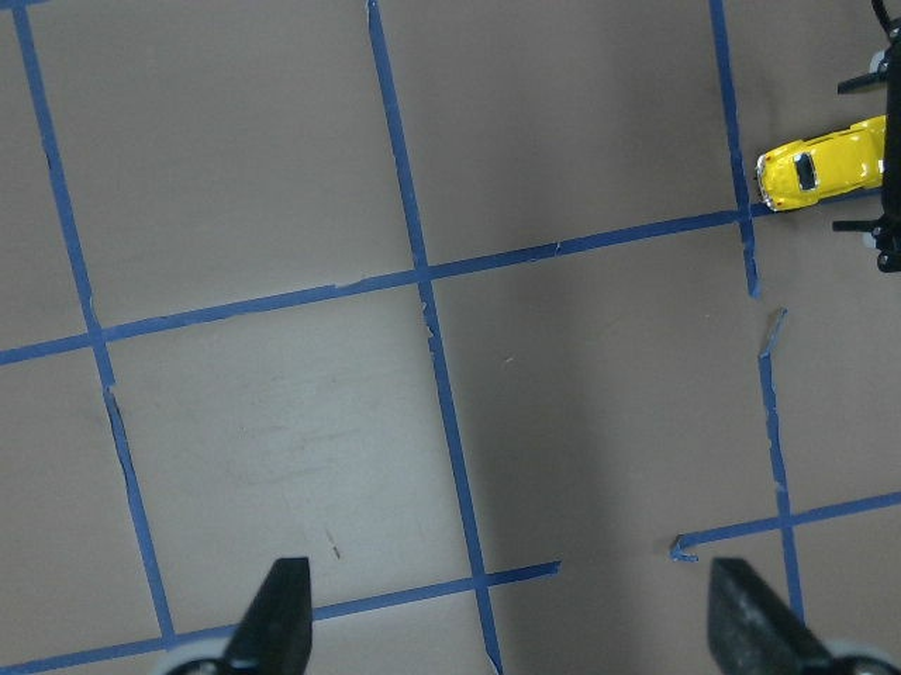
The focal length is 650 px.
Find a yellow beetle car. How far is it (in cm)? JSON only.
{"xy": [805, 172], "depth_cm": 45.0}
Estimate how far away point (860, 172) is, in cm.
44.7
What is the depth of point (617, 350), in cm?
49.0
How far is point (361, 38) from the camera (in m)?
0.462
